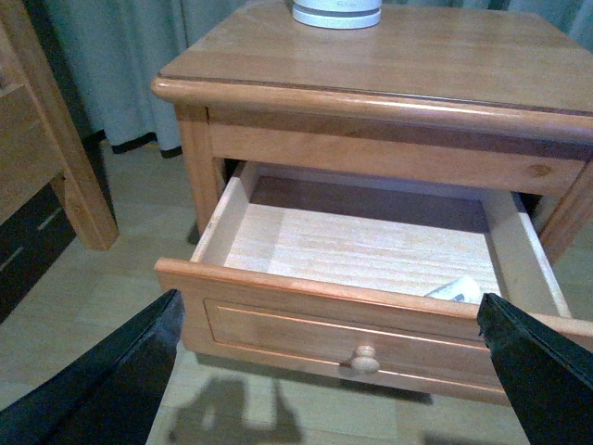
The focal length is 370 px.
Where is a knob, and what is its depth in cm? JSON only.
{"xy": [365, 363], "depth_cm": 32.8}
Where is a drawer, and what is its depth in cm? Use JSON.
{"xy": [311, 269], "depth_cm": 46.7}
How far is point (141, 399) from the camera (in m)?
0.08
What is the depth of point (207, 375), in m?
0.63
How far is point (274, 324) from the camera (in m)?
0.34
